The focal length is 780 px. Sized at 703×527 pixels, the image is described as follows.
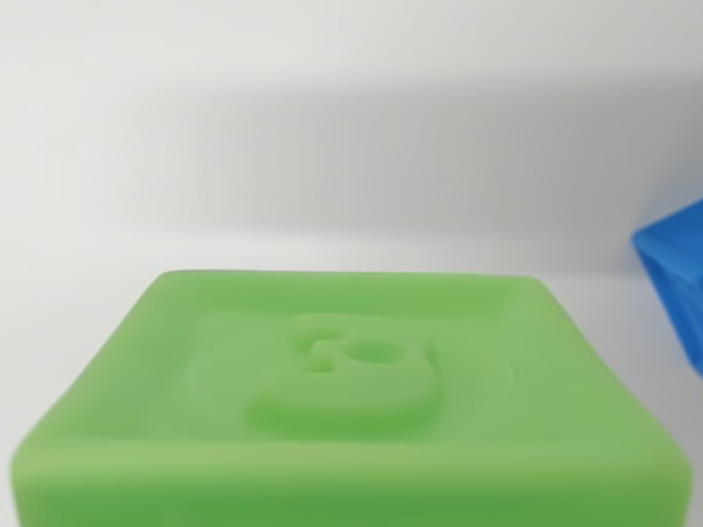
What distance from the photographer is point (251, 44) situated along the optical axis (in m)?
0.248

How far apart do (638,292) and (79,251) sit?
0.188m

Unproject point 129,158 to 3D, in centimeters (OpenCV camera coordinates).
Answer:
(-7.2, -3.4, 25.6)

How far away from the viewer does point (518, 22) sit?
24.5 cm

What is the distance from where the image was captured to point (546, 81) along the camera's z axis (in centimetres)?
24.9

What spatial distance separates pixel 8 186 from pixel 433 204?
13.8cm

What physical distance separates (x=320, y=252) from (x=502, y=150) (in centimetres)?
6.8

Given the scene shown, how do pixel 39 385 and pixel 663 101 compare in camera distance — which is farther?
pixel 39 385

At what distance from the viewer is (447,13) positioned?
0.244m

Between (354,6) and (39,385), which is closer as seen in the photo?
(354,6)

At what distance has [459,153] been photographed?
25.4 centimetres

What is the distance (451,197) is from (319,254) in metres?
0.048

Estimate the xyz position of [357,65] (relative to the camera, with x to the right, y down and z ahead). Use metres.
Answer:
(0.002, -0.062, 0.248)

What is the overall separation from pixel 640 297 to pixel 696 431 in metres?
0.055

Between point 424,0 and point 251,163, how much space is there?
0.073 meters

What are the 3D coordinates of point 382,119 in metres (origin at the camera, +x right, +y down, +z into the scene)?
(0.010, -0.046, 0.252)

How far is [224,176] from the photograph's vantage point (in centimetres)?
25.7

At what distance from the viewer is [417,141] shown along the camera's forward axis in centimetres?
25.4

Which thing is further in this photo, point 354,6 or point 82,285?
point 82,285

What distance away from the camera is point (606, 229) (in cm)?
25.9

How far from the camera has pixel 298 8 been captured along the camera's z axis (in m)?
0.245
